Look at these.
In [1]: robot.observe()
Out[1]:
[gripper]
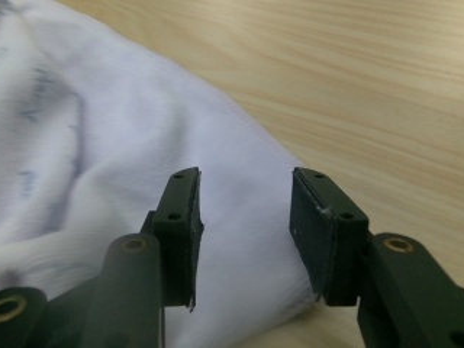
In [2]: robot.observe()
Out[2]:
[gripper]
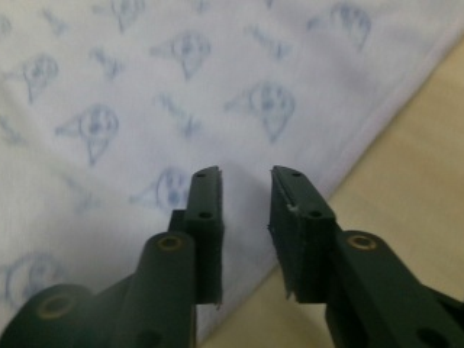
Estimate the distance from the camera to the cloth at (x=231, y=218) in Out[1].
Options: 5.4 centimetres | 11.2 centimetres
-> 11.2 centimetres
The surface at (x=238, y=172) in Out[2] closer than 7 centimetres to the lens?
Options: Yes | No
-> No
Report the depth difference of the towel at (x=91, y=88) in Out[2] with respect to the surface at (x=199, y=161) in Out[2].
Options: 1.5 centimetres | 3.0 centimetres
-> 3.0 centimetres
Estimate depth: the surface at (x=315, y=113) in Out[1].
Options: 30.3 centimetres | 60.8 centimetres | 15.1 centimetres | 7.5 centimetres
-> 15.1 centimetres
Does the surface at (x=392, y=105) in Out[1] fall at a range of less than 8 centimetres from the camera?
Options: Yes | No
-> No
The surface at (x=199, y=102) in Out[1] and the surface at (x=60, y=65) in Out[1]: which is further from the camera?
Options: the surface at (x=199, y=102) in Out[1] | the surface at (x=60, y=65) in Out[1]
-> the surface at (x=60, y=65) in Out[1]
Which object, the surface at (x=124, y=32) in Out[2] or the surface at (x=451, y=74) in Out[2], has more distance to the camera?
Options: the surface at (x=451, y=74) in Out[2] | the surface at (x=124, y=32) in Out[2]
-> the surface at (x=124, y=32) in Out[2]
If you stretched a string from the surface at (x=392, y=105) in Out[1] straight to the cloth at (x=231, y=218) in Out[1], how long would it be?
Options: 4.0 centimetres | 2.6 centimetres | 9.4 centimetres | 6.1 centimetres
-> 9.4 centimetres
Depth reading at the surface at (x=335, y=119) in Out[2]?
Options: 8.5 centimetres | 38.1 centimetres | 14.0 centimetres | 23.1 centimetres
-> 14.0 centimetres
